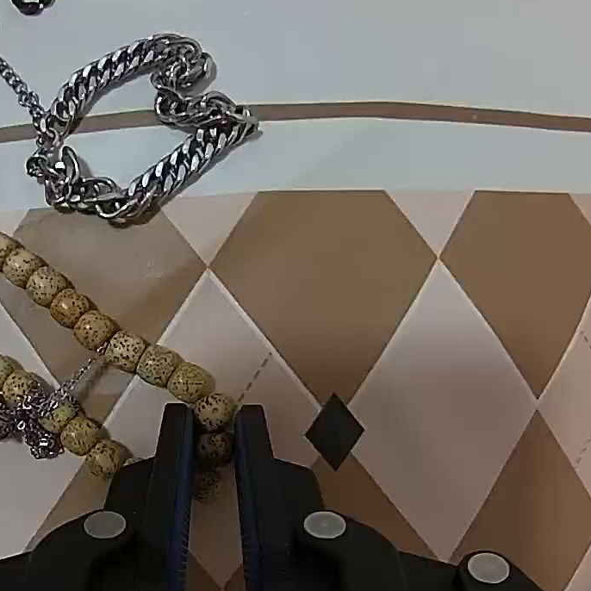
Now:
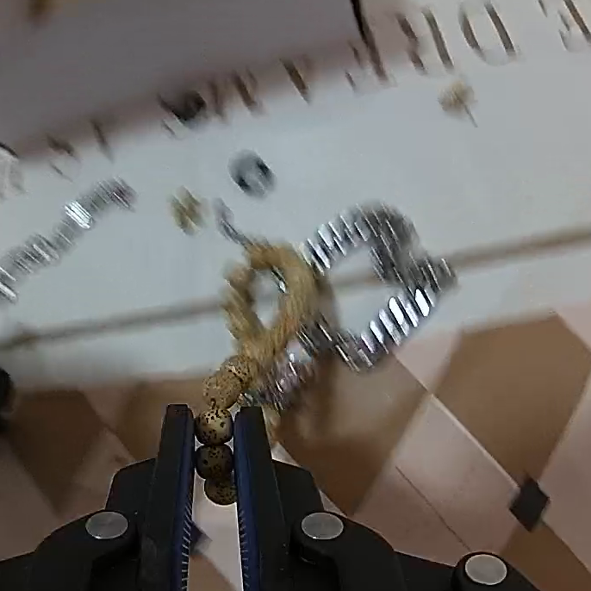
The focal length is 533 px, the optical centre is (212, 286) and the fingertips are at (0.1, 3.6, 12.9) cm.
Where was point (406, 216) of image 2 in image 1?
[208, 55]
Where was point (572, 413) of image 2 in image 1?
[399, 322]
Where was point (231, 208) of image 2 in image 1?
out of view
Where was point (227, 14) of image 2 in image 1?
out of view
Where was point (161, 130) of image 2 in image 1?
out of view
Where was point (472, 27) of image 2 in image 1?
out of view
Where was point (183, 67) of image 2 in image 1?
out of view
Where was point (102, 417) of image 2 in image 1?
out of view
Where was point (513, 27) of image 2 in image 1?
out of view
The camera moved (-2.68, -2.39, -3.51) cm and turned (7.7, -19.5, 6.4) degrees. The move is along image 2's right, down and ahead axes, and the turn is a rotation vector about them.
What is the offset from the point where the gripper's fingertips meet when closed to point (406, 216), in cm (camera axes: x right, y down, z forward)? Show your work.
Same point in image 1: (208, 55)
Lens distortion: too large to triangulate
Depth by eye ≈ 17.3 cm
Right of the camera ≈ 6.7 cm
Down from the camera ≈ -2.4 cm
From the fingertips = (right, down, depth) - fingertips = (6.7, -2.4, 17.3) - (0.1, 3.6, 12.9) = (6.6, -6.0, 4.4) cm
Would the fingertips close on that exact spot? no
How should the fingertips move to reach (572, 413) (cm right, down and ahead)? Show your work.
Same point in image 1: (399, 322)
Lens distortion: too large to triangulate
Depth by eye ≈ 14.0 cm
Right of the camera ≈ 11.7 cm
Down from the camera ≈ 4.1 cm
From the fingertips = (right, down, depth) - fingertips = (11.7, 4.1, 14.0) - (0.1, 3.6, 12.9) = (11.6, 0.5, 1.1) cm
Would the fingertips close on that exact spot? no
